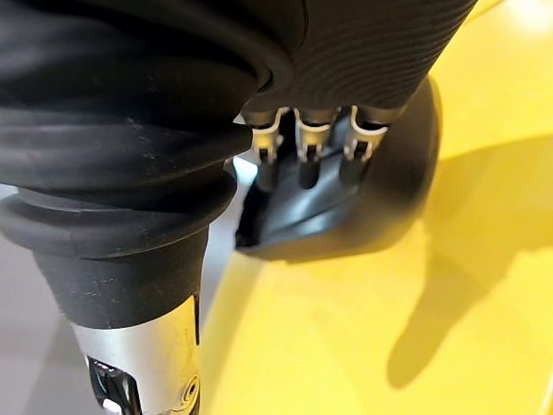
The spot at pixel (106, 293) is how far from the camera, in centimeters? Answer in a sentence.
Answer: The spot at pixel (106, 293) is at a depth of 6.4 centimeters.
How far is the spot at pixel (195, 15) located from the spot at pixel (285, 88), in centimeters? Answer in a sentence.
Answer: The spot at pixel (285, 88) lies at a distance from the spot at pixel (195, 15) of about 4.0 centimeters.
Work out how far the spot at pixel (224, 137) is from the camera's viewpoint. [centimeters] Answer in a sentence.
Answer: Relative to the camera, the spot at pixel (224, 137) sits at a depth of 6.1 centimeters.
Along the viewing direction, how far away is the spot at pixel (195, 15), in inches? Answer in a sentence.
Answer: Measured from the camera, the spot at pixel (195, 15) is 1.8 inches away.
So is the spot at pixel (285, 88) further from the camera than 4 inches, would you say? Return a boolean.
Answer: false
